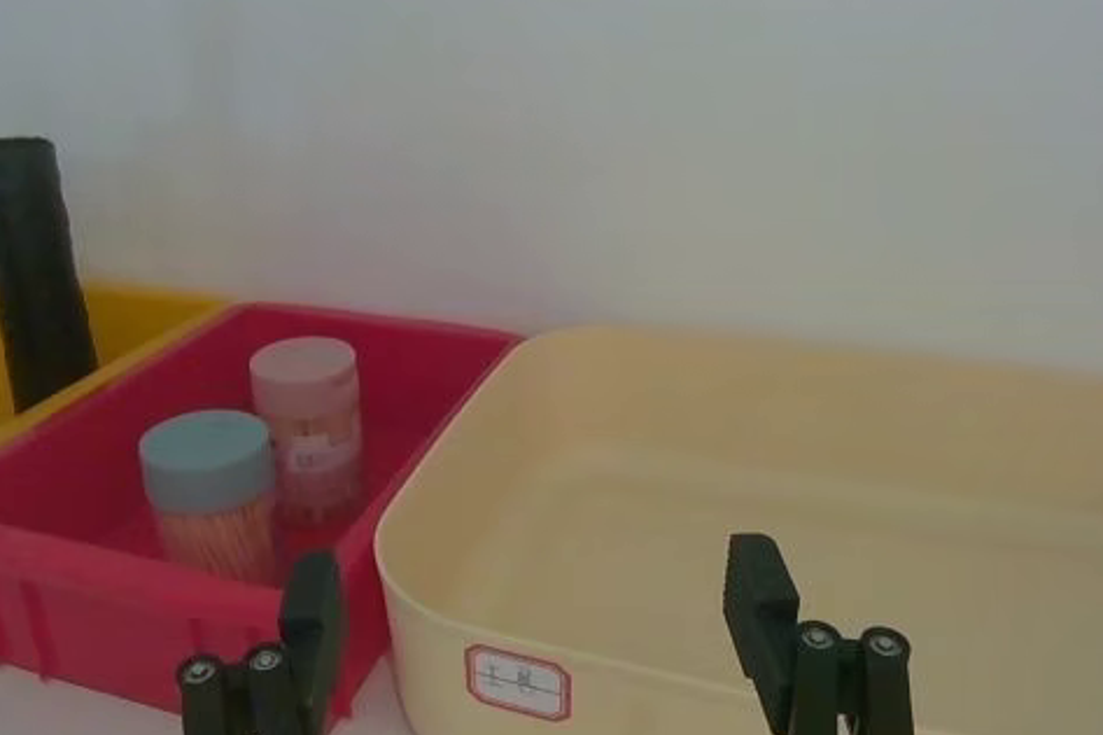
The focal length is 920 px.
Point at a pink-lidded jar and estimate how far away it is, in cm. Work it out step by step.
Location: (304, 376)
Edges: (300, 340), (320, 523)
Size in the image = √((320 − 300)² + (523 − 340)²) = 184 px
Real size ≈ 8.6 cm
Distance from the camera = focal length × real size / size in the image = 920 × 8.6 / 184 = 43.0 cm
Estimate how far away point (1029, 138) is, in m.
0.40
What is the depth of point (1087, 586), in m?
0.39
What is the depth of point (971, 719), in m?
0.33
